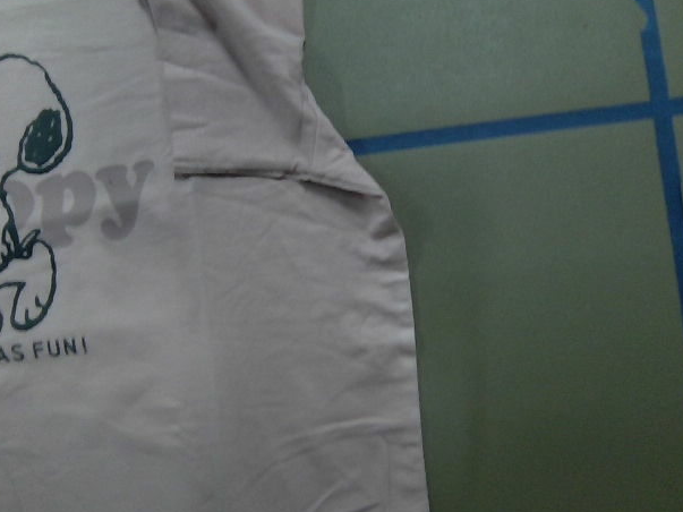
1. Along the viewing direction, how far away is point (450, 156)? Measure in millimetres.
295 millimeters.
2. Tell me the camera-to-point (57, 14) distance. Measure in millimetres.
318 millimeters.
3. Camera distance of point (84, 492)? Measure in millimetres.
301 millimeters.
